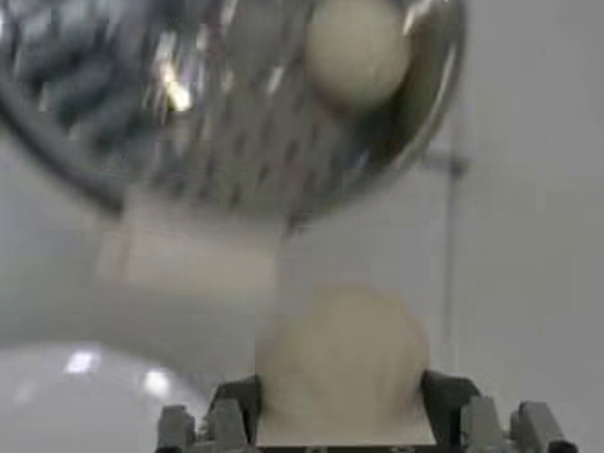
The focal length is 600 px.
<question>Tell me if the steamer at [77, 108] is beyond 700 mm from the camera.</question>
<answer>No</answer>
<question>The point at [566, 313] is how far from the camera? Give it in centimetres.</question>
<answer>Approx. 51.7 cm</answer>
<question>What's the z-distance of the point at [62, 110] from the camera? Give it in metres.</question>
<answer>Approx. 0.339 m</answer>
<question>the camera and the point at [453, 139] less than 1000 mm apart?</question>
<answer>Yes</answer>
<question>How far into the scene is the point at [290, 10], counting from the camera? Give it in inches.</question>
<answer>Approx. 16.3 in</answer>
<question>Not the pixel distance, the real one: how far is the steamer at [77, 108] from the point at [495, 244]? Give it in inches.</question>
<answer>Approx. 16.7 in</answer>
